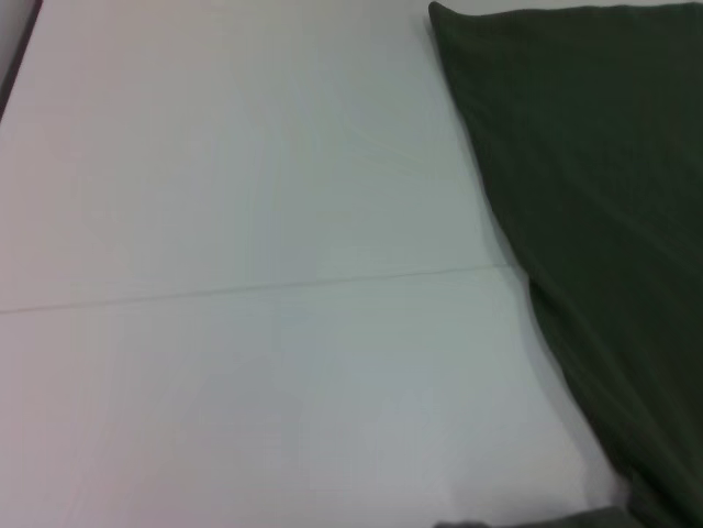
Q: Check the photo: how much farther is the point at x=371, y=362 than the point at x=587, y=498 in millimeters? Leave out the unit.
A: 45
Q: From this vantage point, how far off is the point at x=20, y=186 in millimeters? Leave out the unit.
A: 410
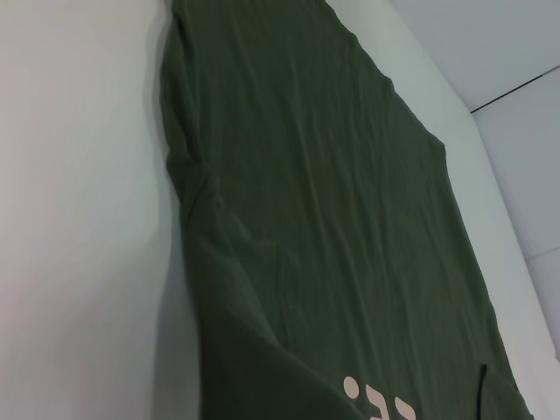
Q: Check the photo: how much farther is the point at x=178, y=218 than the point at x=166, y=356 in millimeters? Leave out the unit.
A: 43
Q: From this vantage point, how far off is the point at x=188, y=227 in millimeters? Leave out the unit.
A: 274
